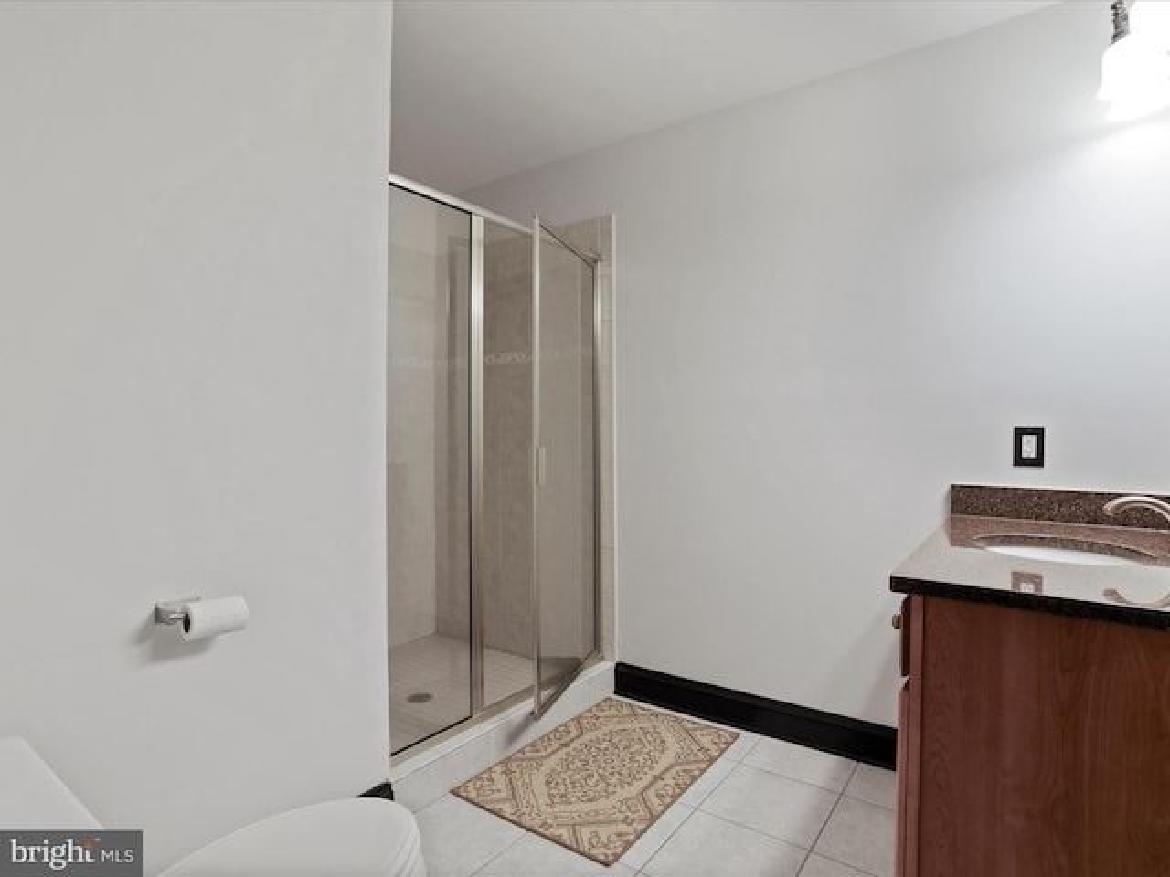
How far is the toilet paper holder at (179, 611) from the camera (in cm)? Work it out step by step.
Edges: (153, 608), (199, 601)
Real span ≈ 8.7 cm
Apparent span = √((199 - 153)² + (608 - 601)²) = 47 px
Focal length ≈ 660 px
Distance = focal length · real span / apparent span = 660 · 8.7 / 47 = 122.2 cm
